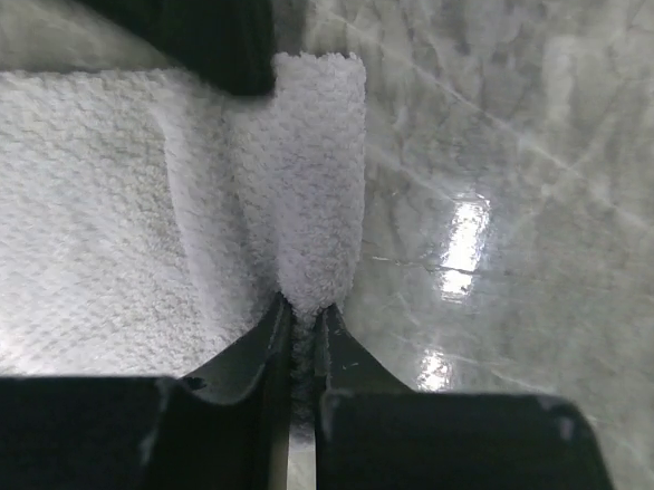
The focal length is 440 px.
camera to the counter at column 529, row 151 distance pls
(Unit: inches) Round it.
6 in

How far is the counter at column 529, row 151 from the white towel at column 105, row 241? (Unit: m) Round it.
0.15 m

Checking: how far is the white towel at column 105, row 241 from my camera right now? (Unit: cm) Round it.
15 cm

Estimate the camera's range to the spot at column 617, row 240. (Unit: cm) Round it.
15 cm

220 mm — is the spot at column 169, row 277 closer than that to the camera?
yes

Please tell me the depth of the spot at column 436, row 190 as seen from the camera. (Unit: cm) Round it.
15 cm

